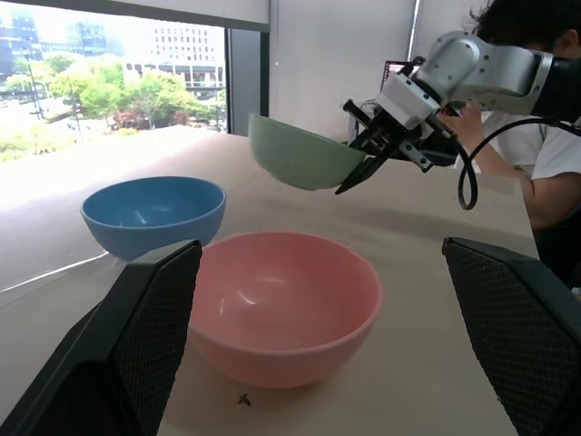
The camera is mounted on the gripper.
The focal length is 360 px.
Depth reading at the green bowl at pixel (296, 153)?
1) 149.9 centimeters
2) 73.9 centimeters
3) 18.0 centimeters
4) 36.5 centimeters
4
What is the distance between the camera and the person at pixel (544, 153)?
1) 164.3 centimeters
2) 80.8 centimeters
2
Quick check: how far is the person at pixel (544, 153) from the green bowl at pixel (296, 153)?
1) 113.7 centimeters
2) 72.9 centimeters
2
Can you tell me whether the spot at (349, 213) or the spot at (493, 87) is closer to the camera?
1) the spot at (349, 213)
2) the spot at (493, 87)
2
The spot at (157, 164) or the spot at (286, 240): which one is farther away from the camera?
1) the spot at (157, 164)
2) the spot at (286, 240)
1
